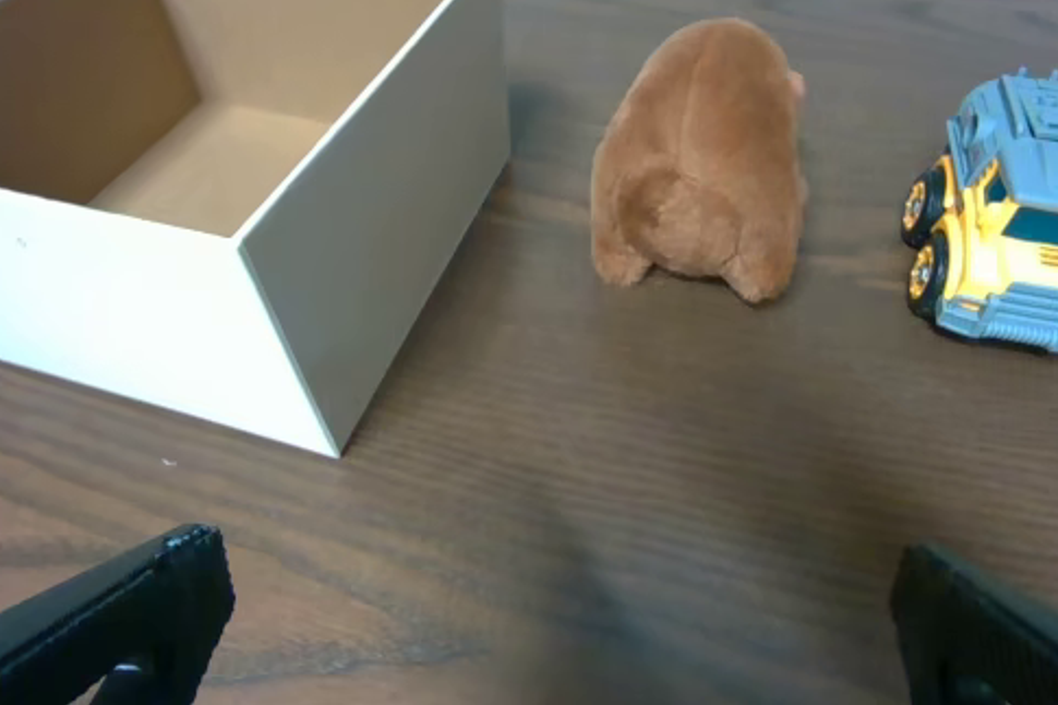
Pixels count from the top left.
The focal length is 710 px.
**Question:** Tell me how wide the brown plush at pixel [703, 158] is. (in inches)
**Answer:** About 3 inches across.

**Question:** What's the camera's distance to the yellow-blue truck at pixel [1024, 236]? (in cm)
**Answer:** The depth is 25 centimetres.

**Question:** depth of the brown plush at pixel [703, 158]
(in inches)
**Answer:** 10 inches or so.

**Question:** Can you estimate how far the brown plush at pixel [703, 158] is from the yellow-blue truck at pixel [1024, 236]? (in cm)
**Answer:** It's about 12 centimetres.

